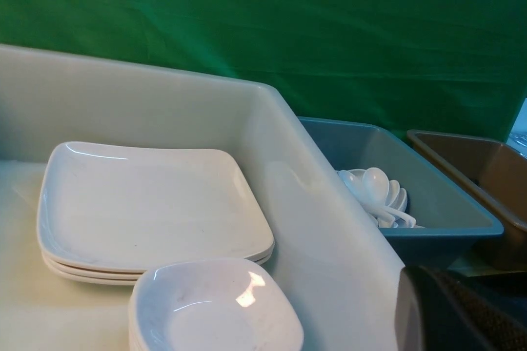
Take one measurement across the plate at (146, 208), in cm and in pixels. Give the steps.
True size: about 23.3 cm
Edges: (39, 204), (263, 216)
Size in pixels = sqrt((263 - 39)^2 + (216 - 204)^2) = 224 px
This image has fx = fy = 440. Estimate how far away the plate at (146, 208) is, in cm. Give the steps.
Distance from the camera = focal length * true size / size in pixels = 440 * 23.3 / 224 = 45.8 cm
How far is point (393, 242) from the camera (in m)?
0.48
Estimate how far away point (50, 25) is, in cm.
50.6
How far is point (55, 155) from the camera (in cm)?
51.4
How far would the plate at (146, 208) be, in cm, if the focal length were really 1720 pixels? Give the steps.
Distance from the camera = focal length * true size / size in pixels = 1720 * 23.3 / 224 = 178.9 cm
